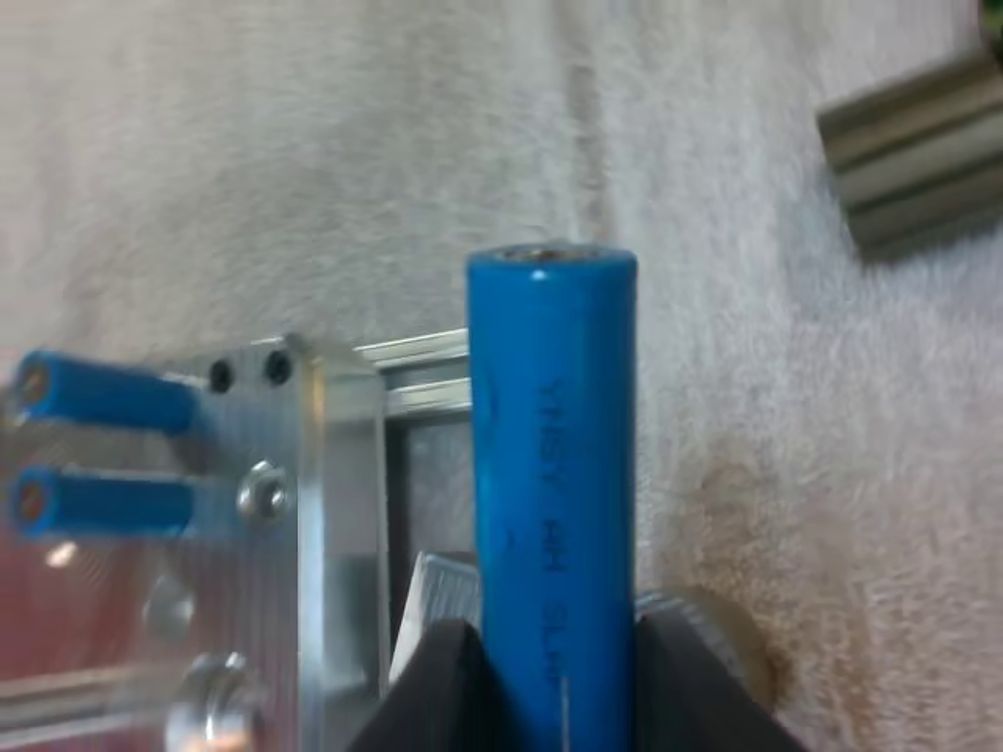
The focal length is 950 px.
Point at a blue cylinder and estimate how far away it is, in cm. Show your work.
Location: (549, 306)
Opposite edges: (477, 498), (632, 498)
Size in the image = 632 − 477 = 155 px
Real size ≈ 1.3 cm
Depth = focal length × real size / size in the image = 950 × 1.3 / 155 = 8.0 cm
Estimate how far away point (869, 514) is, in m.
0.236
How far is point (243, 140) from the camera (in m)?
0.350
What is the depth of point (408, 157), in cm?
31.3
